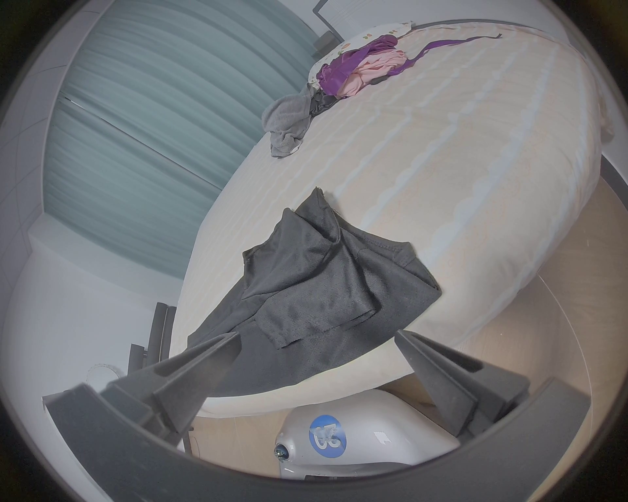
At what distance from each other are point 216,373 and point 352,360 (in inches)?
4.28

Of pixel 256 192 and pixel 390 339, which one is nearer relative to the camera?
pixel 390 339

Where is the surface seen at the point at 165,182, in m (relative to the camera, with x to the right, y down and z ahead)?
(-1.490, -0.693, 1.287)

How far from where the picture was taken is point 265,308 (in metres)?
0.222

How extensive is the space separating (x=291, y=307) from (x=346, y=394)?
0.113 m

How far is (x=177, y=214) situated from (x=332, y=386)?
217.3 centimetres

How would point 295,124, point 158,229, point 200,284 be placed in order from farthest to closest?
1. point 158,229
2. point 200,284
3. point 295,124

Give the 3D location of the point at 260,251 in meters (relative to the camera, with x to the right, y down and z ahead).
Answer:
(-0.097, 0.000, 0.301)

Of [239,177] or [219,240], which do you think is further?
[239,177]

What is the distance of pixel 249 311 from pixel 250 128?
164.1cm

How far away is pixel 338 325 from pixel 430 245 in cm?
10.5

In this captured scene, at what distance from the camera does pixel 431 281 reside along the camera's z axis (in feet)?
0.357

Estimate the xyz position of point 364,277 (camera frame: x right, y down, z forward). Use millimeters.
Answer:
(47, 25, 151)

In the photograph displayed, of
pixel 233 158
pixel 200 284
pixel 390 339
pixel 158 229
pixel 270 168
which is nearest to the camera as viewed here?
pixel 390 339

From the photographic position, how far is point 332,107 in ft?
1.314

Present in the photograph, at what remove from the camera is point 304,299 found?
0.188 m

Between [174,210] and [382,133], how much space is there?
2123mm

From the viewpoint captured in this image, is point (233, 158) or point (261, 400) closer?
point (261, 400)

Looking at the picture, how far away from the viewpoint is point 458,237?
0.356 ft

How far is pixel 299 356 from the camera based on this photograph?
158 mm

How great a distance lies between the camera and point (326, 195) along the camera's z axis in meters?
0.244

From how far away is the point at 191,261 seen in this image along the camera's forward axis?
3.234 ft

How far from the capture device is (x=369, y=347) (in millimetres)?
124
